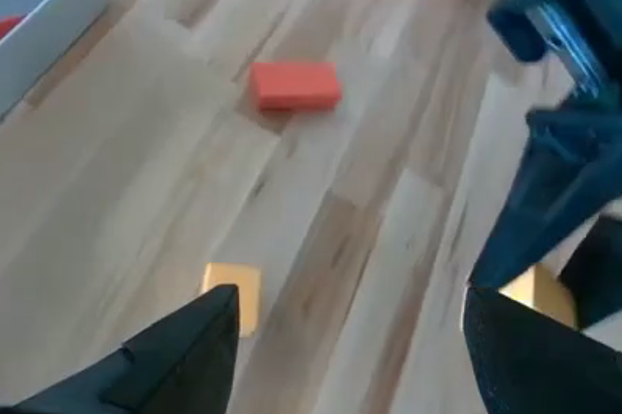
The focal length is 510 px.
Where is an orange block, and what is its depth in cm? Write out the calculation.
Position in the image: (296, 85)
Edges: (250, 85), (339, 85)
Size in the image = 339 - 250 = 89 px
True size ≈ 6.3 cm
Distance = focal length × true size / size in the image = 510 × 6.3 / 89 = 36.1 cm
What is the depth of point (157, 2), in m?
0.353
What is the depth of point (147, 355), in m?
0.073
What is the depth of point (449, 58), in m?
0.428
